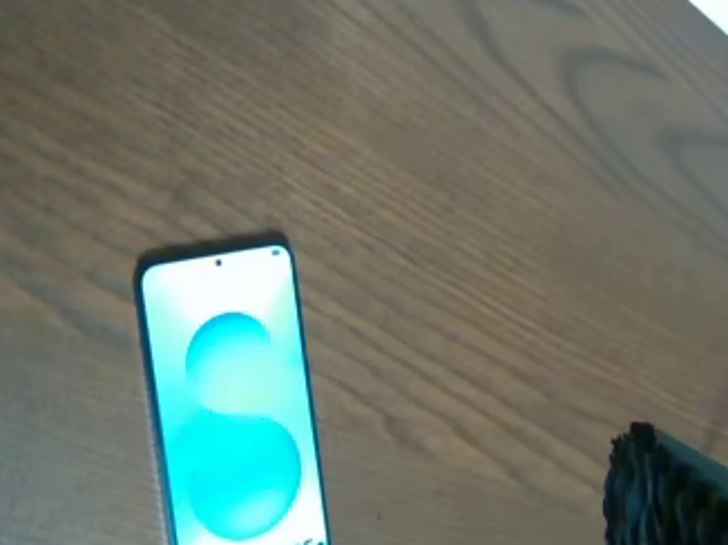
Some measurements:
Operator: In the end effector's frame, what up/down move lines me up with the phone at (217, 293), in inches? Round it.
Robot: Go 4in down.
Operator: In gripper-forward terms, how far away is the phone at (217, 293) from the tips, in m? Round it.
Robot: Approximately 0.20m.
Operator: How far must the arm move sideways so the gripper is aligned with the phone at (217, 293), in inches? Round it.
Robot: Best guess: 1in left.
